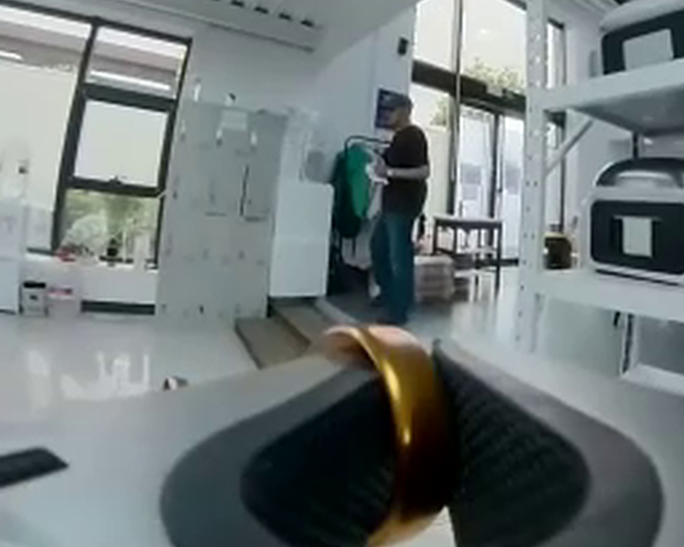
Input: Given 5 metres, is the person nearer the camera than that?
Output: yes
